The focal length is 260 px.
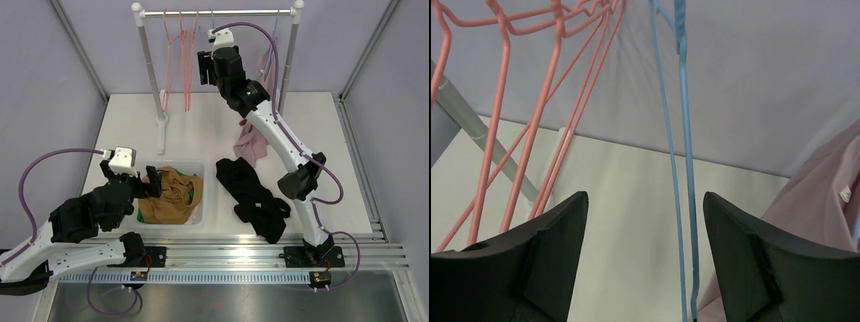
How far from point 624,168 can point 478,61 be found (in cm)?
35.2

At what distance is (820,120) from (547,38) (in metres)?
0.449

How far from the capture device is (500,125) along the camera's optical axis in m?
0.650

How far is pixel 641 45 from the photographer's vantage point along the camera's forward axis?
376 mm

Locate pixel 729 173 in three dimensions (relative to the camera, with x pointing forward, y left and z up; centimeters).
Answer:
(58.3, -18.1, -2.1)

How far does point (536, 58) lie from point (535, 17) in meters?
0.085

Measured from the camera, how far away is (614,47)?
39.0cm

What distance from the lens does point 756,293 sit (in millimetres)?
78

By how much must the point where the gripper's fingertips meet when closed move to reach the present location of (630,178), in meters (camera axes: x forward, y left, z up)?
(0.428, 0.037, -0.012)

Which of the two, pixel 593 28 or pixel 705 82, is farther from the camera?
pixel 705 82

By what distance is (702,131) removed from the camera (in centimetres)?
51.5

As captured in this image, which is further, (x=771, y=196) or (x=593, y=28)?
(x=771, y=196)

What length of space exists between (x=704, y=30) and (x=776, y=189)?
381 mm

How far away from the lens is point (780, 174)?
0.576 m

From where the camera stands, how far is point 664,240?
1.668 ft

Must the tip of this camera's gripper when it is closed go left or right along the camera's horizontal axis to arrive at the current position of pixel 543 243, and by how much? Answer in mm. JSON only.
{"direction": "left", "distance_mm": 33}

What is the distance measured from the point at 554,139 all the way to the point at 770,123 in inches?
18.50

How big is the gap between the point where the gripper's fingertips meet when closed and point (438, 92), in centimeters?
24.3

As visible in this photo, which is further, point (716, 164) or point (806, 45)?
point (716, 164)

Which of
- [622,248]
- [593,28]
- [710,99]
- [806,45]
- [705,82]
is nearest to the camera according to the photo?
[806,45]

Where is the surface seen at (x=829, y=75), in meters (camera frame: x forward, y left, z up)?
(0.346, -0.241, 0.118)

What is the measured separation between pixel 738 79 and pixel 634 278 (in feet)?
1.243

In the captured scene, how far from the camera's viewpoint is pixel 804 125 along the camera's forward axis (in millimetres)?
434

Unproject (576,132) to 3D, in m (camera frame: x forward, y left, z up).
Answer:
(0.628, 0.171, 0.075)

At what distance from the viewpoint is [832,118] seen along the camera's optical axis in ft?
1.335

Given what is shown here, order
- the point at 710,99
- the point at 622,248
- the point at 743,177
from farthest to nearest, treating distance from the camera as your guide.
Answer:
1. the point at 743,177
2. the point at 622,248
3. the point at 710,99

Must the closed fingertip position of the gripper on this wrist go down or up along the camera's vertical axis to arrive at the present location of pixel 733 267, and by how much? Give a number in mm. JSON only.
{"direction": "down", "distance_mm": 20}
